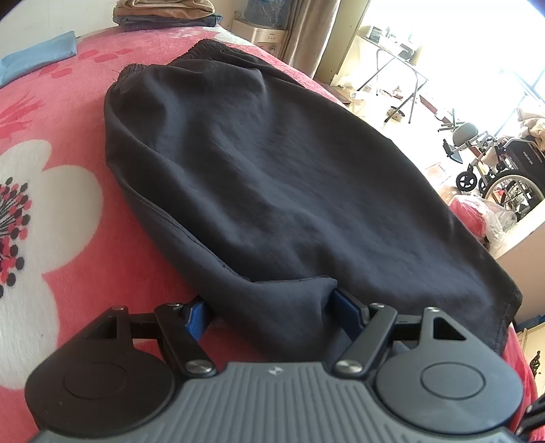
- 3D dist the pink floral blanket near (78,245) to point (427,94): 2743mm.
- 3D dist point (172,144) to the black shorts near (272,177): 78mm.
- 3D dist point (66,298) to point (325,217): 187mm.
